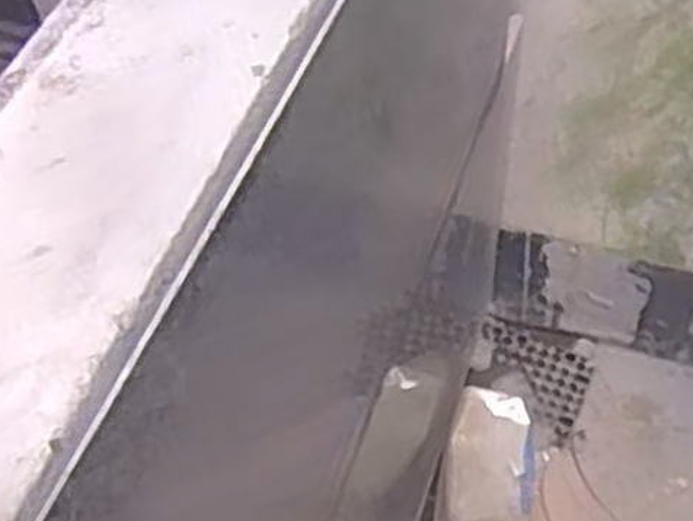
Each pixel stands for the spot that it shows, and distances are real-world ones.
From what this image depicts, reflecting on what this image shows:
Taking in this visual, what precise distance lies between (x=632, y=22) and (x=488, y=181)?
366mm

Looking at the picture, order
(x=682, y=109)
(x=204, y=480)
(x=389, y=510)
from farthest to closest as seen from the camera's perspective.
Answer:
(x=204, y=480), (x=389, y=510), (x=682, y=109)

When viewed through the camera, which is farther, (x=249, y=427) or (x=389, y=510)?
(x=249, y=427)

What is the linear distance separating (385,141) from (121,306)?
1032 millimetres

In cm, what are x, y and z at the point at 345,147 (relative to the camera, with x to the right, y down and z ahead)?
(0.0, -16.6, 154.9)

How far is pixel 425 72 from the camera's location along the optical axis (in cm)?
142.7

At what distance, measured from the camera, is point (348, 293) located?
1761 mm

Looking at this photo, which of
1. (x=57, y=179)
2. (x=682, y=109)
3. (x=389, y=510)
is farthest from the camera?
(x=389, y=510)

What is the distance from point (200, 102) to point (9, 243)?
0.138 meters

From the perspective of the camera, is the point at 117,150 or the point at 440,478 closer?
the point at 117,150

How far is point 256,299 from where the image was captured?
1.774 m

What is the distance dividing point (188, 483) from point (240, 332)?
263 millimetres

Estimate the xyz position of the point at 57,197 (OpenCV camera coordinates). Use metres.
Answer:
(-0.155, -0.034, 0.586)

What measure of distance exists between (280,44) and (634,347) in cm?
124.7

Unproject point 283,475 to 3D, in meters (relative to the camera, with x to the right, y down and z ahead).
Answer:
(-0.099, 0.343, 1.692)

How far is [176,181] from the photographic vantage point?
59.0cm

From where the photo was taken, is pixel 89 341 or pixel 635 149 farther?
pixel 635 149

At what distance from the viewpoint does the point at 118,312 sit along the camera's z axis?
539 mm

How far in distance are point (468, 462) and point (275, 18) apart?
0.977m

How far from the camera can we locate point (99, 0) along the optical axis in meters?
0.691

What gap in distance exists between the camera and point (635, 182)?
1480 mm

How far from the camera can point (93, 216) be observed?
574 millimetres

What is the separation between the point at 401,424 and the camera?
156.5cm
